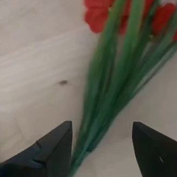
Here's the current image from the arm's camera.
How should the jaws travel relative to themselves to get to the red-bloomed spray located at 130,63?
=> 2.0 centimetres right / 3.4 centimetres up / 2.8 centimetres forward
